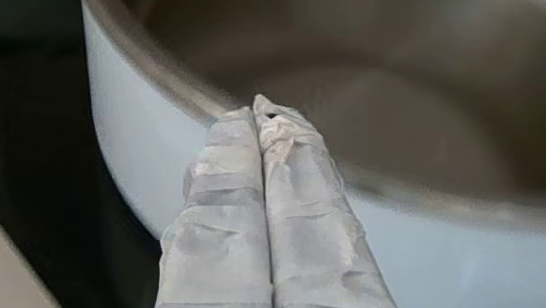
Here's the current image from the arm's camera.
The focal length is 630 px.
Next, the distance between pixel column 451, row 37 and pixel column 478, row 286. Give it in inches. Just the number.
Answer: 9.0
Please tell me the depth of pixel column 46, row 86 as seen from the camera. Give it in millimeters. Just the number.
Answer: 348
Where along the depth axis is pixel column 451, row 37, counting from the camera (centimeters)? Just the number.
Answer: 41.3
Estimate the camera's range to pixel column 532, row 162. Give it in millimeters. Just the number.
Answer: 365
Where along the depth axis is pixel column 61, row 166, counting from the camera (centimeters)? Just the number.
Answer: 31.0
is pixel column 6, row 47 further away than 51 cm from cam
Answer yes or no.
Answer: no
